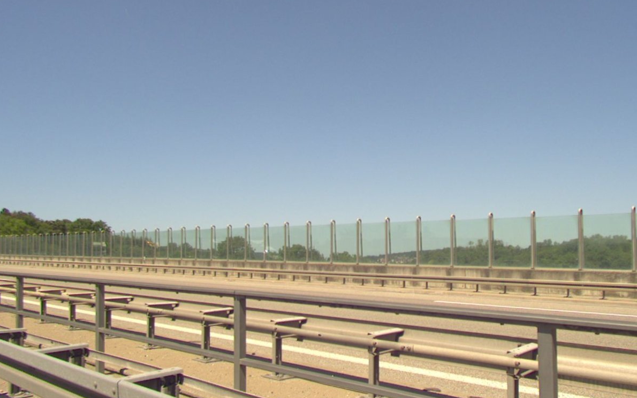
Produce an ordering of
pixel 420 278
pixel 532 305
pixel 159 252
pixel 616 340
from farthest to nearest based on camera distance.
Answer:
1. pixel 159 252
2. pixel 420 278
3. pixel 532 305
4. pixel 616 340

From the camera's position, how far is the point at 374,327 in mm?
11229

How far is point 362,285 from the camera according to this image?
28.7 m

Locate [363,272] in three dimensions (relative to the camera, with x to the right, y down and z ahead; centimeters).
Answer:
(246, 395, 2925)

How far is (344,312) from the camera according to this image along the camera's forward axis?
14.6 metres

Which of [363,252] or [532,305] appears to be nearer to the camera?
[532,305]

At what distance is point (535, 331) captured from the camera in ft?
35.3

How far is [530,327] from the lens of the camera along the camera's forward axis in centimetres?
1157

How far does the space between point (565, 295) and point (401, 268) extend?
832 centimetres

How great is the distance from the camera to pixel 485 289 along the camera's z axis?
2422 centimetres

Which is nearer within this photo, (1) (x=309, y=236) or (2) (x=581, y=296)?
(2) (x=581, y=296)

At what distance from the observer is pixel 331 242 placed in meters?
31.1

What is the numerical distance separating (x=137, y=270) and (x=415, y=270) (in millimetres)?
28492

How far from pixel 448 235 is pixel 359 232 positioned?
568cm

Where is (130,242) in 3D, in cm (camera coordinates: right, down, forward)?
(-1659, 376, 4763)

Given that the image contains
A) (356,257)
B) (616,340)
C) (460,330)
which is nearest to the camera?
(616,340)

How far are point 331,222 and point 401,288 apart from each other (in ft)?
21.5

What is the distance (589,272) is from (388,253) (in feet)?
33.8

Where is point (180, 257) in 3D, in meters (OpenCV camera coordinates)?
(-10.78, 4.43, 41.99)

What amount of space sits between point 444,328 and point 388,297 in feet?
36.0

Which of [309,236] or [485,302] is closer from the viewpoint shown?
[485,302]

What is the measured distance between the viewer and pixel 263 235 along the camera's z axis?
115 feet

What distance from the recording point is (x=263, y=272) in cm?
3313
